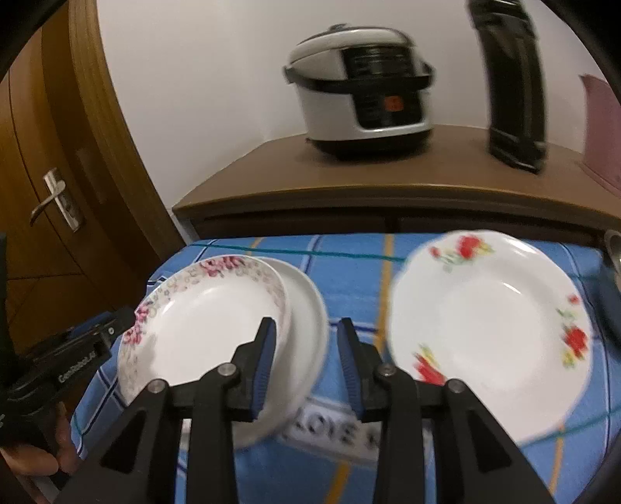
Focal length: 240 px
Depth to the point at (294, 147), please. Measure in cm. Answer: Roughly 48.1 centimeters
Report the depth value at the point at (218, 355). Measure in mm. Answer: Roughly 181 millimeters
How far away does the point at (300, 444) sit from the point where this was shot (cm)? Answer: Roughly 11.7 centimeters
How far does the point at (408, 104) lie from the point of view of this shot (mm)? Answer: Roughly 237 millimeters
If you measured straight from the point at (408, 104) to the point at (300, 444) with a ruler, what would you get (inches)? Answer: Roughly 14.5 inches
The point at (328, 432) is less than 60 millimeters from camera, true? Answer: No
